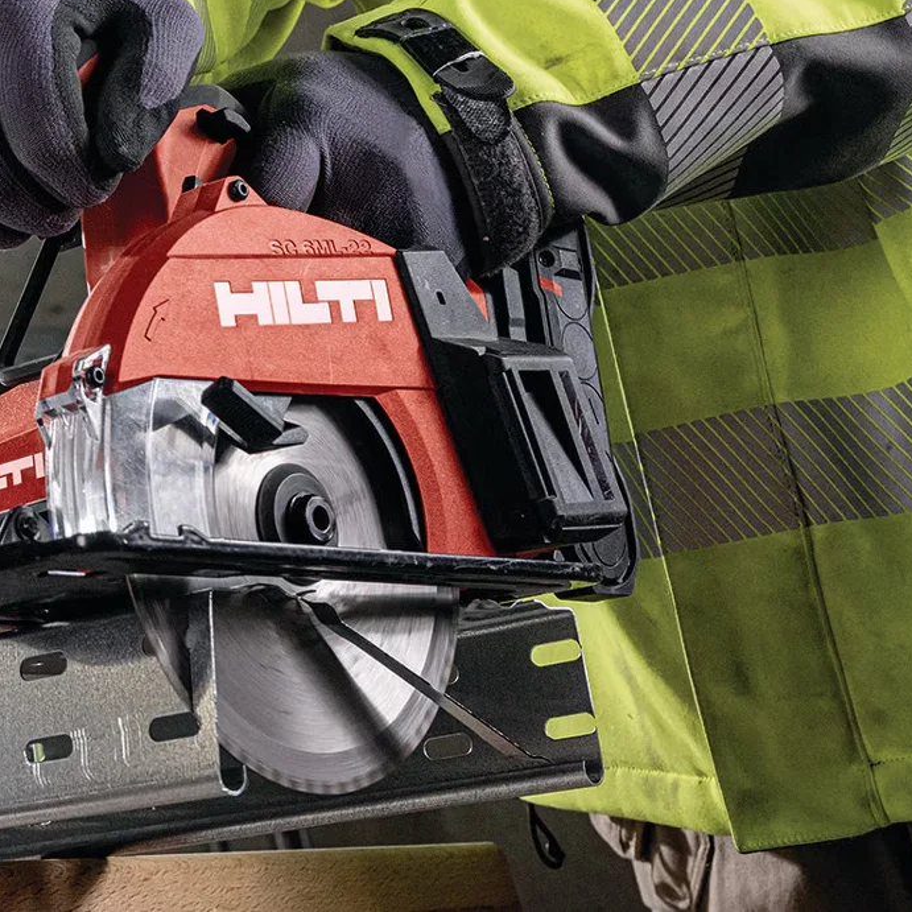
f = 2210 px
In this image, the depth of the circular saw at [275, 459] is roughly 83.4 cm.
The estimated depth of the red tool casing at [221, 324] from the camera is 82.8 cm.
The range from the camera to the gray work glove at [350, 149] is 87.9 cm.
